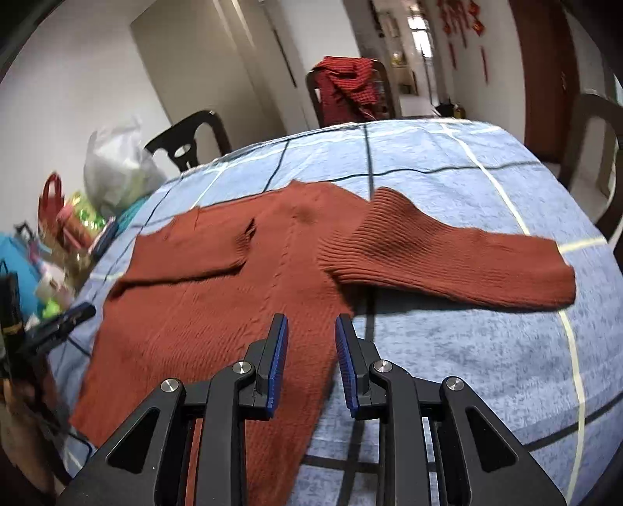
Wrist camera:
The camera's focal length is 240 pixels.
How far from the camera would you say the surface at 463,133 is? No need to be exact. 12 in
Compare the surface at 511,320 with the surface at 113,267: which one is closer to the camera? The surface at 511,320
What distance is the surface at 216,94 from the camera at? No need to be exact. 35 in
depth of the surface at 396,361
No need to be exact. 5 in
